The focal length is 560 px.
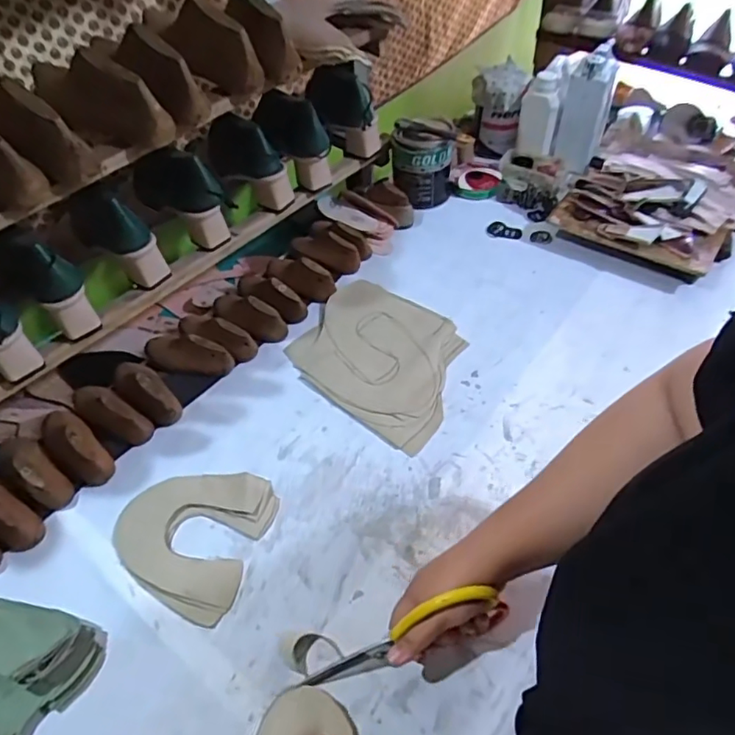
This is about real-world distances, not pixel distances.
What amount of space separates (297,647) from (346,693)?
0.211 ft

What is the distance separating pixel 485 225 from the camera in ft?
3.324

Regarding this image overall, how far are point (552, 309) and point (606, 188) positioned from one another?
0.848ft

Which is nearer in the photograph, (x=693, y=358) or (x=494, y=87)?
(x=693, y=358)

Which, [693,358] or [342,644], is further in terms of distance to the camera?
[342,644]

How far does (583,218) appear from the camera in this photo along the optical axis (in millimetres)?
922

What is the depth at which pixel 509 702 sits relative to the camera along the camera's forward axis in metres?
0.532

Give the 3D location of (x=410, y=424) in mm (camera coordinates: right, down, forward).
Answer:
(59, 76, 744)

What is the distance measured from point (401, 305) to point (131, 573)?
52.2 cm

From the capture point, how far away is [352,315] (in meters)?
0.864

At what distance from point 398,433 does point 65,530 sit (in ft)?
1.380

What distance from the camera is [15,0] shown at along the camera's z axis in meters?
0.792

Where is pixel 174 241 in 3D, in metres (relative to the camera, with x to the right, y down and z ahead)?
(-0.417, -0.273, 1.212)

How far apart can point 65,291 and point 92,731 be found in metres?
0.479

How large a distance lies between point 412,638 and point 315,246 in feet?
2.091

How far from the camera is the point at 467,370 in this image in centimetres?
79.4

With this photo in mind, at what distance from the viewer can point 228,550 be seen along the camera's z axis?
65.2 centimetres

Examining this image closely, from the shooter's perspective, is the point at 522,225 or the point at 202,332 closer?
the point at 202,332

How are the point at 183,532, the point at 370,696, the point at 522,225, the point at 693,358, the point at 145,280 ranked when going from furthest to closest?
the point at 522,225 > the point at 145,280 > the point at 183,532 > the point at 370,696 > the point at 693,358

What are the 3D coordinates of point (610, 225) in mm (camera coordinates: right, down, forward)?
(397, -232, 897)

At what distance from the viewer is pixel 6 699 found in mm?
553

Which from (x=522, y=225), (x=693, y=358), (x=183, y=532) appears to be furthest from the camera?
(x=522, y=225)

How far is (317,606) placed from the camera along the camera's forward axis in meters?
0.601
